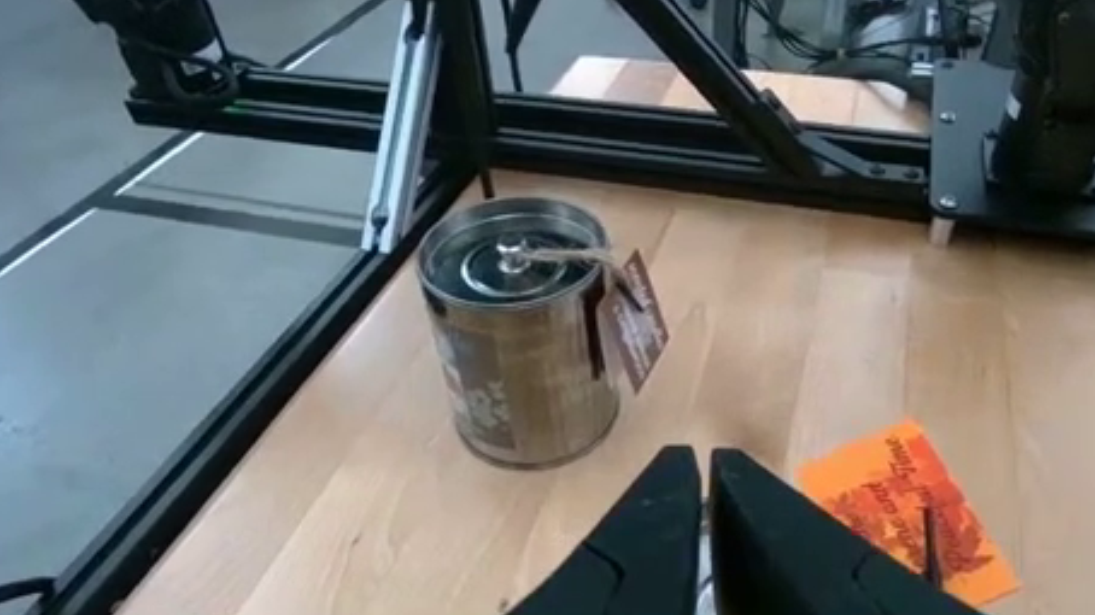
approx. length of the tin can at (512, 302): 11.3 centimeters
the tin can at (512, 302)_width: 6.3 centimeters
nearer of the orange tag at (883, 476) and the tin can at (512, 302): The orange tag
